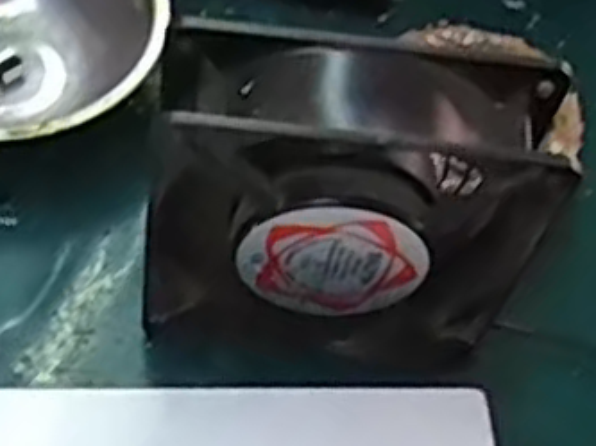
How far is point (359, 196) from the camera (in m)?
0.328
